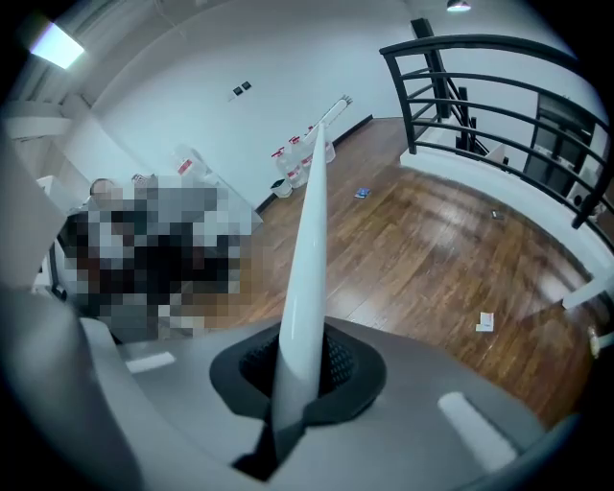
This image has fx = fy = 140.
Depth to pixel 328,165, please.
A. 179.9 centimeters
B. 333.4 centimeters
A. 179.9 centimeters
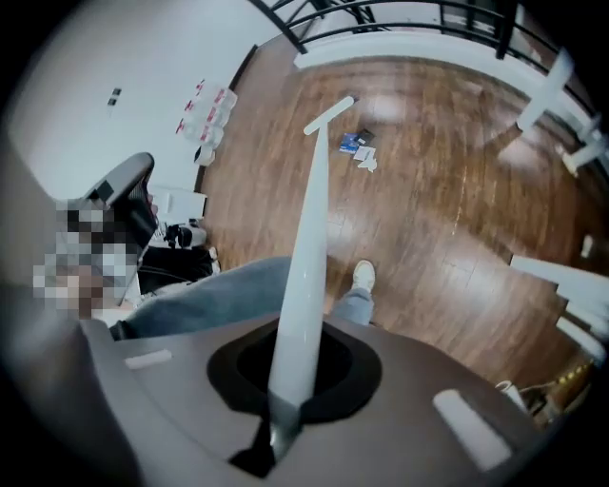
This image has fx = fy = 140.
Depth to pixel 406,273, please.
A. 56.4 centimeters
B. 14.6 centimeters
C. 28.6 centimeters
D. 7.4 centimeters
A. 56.4 centimeters
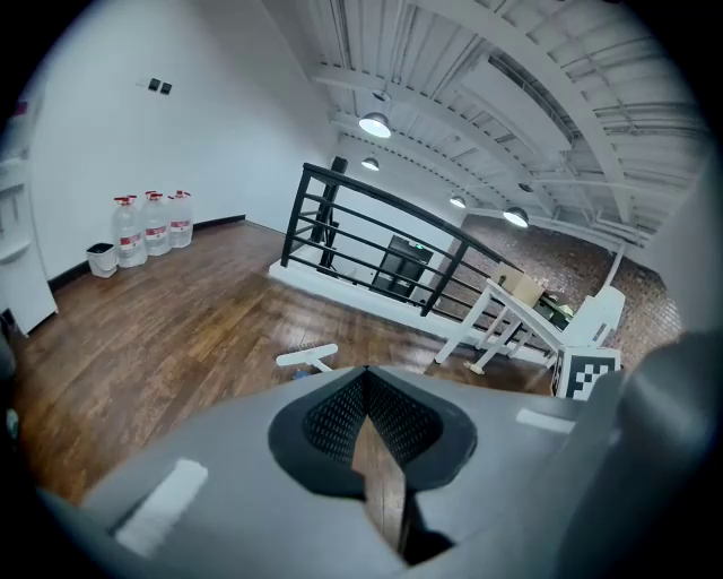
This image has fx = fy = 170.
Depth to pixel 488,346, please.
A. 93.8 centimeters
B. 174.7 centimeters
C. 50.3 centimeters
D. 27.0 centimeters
B. 174.7 centimeters
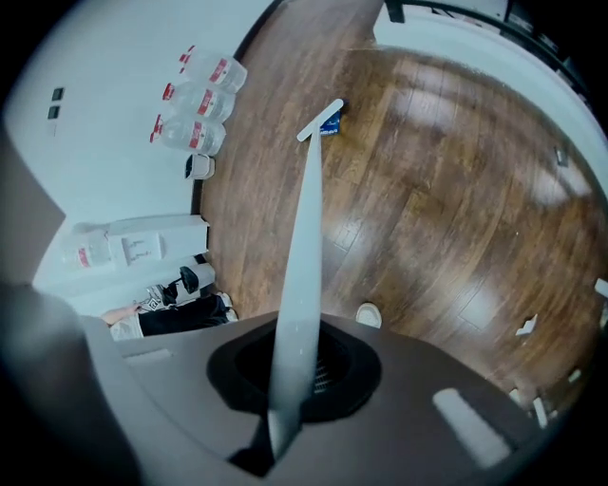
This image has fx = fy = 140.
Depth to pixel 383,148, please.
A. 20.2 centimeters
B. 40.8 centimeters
B. 40.8 centimeters
